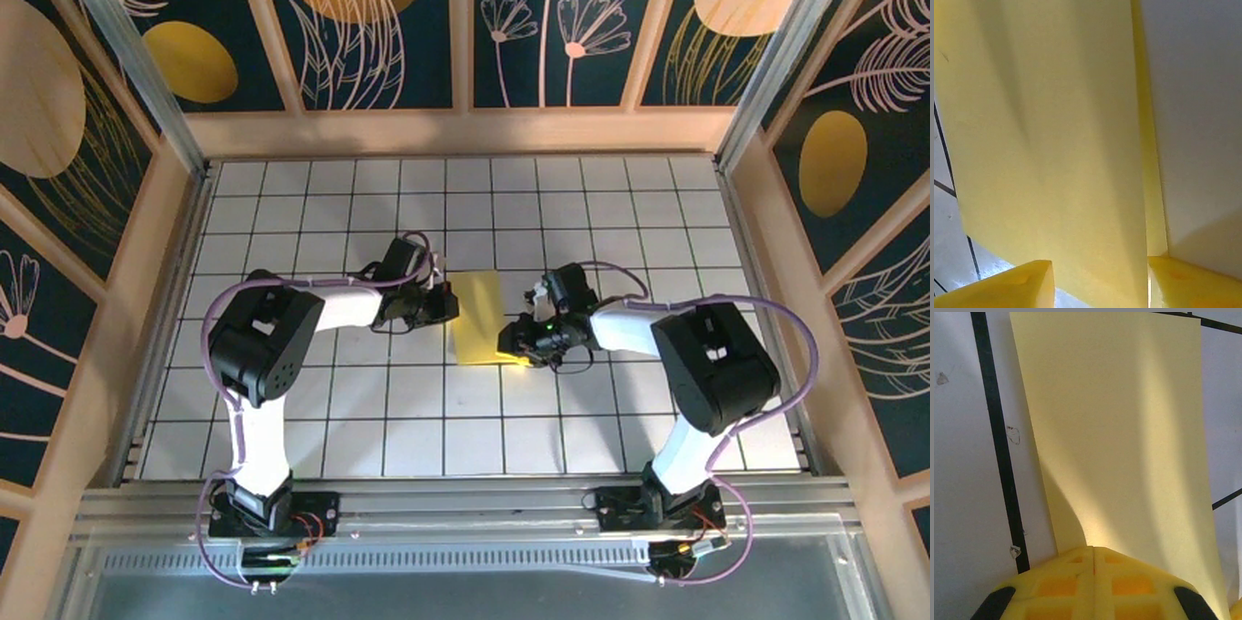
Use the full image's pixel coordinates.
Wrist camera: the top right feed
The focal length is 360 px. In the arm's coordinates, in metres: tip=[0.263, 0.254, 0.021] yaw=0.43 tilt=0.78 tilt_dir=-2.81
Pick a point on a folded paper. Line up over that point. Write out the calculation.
Folded paper: at (1044, 123)
Where the gripper would land: (1119, 259)
Error right in the picture ≈ -0.028 m
Error up in the picture ≈ 0.033 m
Picture right, in the arm's axes = (cos(yaw), sin(yaw)) = (cos(0.43), sin(0.43)) = (0.909, 0.417)
Picture up, in the arm's axes = (-sin(yaw), cos(yaw)) = (-0.417, 0.909)
Move = error right × picture right + error up × picture up = -0.028 × (0.909, 0.417) + 0.033 × (-0.417, 0.909) = (-0.039, 0.018) m
Target = tip + move = (0.263, 0.254) + (-0.039, 0.018) = (0.224, 0.272) m
Distance to move = √((-0.039)² + 0.018²) = 0.043 m
Already lined up (within 0.02 m)? 0.043 ≥ 0.02, so no
